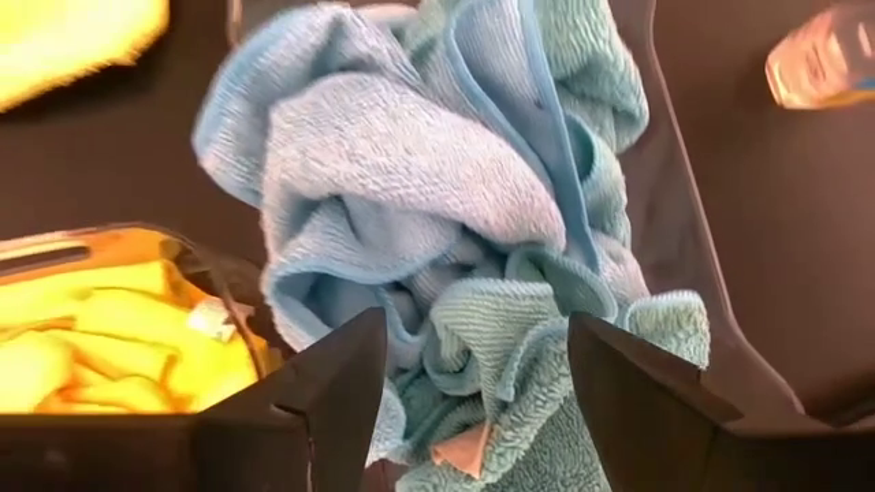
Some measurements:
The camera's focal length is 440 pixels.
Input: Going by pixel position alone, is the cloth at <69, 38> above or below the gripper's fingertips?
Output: above
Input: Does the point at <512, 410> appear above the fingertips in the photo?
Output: no
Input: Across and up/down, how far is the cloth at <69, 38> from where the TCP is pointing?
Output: 20.2 centimeters left, 7.8 centimeters up
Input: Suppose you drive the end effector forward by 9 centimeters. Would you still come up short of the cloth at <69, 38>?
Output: yes
